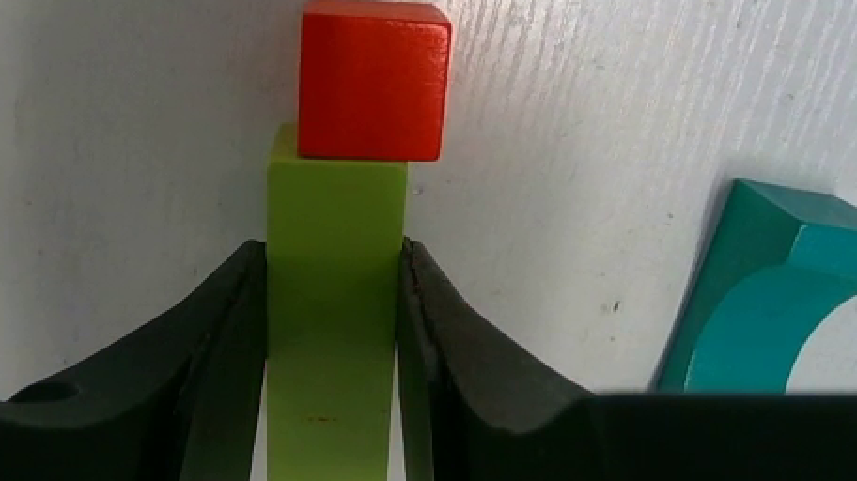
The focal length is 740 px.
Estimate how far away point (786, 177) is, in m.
0.16
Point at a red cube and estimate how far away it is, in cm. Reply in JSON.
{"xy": [374, 55], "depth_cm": 12.1}
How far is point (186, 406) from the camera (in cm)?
7.4
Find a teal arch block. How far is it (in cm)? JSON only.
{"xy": [792, 252], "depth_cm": 13.7}
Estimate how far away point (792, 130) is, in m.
0.15
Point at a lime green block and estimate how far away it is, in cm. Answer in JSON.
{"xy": [337, 215], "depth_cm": 12.9}
